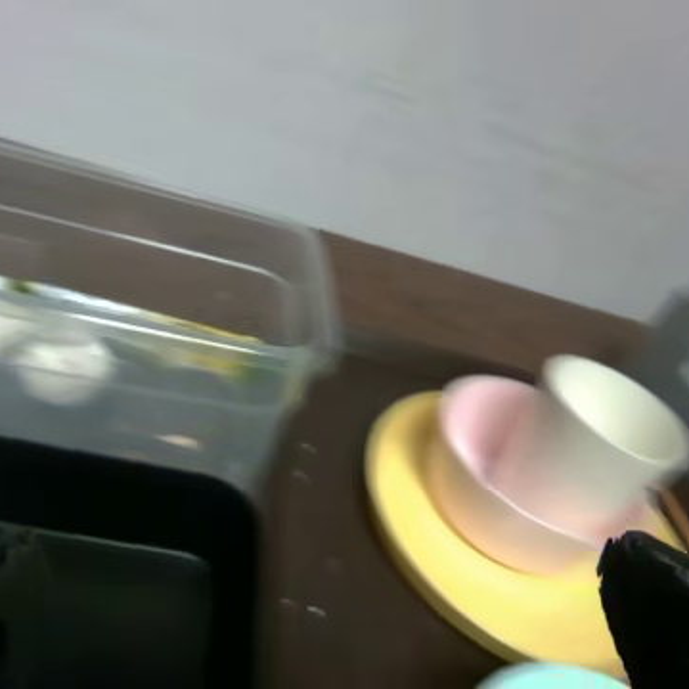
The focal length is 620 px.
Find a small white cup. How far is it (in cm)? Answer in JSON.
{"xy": [601, 446], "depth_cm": 28.4}
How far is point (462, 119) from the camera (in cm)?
56.1
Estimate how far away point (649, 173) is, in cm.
59.0
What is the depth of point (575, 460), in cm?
29.5
